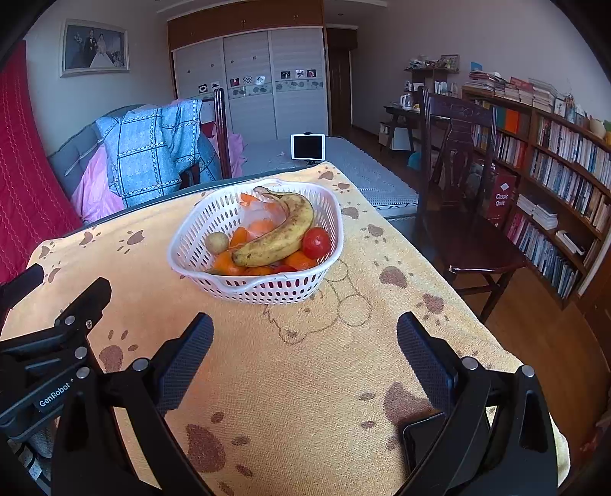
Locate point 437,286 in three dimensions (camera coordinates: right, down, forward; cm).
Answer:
(14.8, 4.0, 22.8)

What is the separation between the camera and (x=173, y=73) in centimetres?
245.9

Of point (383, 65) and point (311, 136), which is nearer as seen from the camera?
point (311, 136)

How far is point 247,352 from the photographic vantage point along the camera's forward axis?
19.7cm

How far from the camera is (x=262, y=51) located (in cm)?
253.7

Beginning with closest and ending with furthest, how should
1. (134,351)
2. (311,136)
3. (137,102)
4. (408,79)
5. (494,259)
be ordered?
(134,351)
(494,259)
(311,136)
(137,102)
(408,79)

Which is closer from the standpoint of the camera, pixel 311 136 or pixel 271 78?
pixel 311 136

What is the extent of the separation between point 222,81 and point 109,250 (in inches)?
142.89

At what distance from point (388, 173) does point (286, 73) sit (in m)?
2.690

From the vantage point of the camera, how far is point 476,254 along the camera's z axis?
680mm

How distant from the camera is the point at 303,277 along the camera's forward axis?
183 millimetres

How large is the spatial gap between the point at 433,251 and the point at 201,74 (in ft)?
12.599

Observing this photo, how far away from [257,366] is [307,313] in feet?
0.243

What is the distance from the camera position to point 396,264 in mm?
262

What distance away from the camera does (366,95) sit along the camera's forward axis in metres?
3.557

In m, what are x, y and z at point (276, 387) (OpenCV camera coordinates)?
(-0.022, 0.114, 0.171)

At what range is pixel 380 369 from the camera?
177 millimetres

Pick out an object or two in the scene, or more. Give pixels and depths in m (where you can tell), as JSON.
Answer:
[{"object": "dark phone", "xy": [424, 439]}, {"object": "spotted banana", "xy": [279, 237], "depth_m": 0.224}, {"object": "dark wooden chair", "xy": [470, 214], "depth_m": 0.901}, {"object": "white perforated basket", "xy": [191, 250], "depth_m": 0.234}, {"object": "small yellow-green fruit", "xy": [218, 242], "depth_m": 0.256}]
